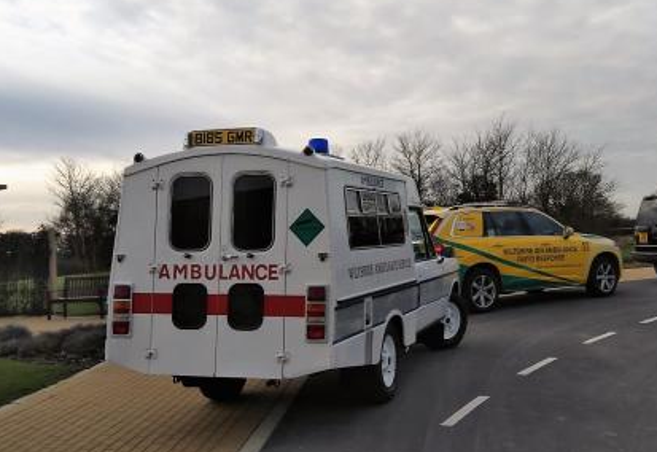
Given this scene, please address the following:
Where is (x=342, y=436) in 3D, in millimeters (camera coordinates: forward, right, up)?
(6221, 127, -1798)

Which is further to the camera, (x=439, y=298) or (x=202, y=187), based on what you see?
(x=439, y=298)

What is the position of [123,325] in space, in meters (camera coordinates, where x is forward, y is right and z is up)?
(6.56, -1.81, -0.88)

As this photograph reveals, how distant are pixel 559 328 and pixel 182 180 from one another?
7143 mm

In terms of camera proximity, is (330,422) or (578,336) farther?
(578,336)

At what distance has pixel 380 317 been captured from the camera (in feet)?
23.4

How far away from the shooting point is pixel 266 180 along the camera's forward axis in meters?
6.34

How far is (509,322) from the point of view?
1226 centimetres

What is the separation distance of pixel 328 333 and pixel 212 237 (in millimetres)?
1337

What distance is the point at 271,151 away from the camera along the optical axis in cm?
630

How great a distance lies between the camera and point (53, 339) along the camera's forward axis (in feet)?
37.8

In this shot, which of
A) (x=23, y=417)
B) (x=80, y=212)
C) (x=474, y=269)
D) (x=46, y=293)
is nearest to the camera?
(x=23, y=417)

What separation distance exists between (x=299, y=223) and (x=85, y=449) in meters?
2.54

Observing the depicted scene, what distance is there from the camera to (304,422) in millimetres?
6765

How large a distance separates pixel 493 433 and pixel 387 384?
1.47m

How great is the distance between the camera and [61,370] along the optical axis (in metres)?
9.74

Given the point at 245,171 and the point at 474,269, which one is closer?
the point at 245,171

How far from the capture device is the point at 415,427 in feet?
20.9

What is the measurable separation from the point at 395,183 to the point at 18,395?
4.80m

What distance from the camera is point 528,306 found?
14.2m

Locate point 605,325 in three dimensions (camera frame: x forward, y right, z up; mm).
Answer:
(11314, 4425, -1592)

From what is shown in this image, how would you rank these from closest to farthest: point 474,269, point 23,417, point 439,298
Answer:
point 23,417, point 439,298, point 474,269

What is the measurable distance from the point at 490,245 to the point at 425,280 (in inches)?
193
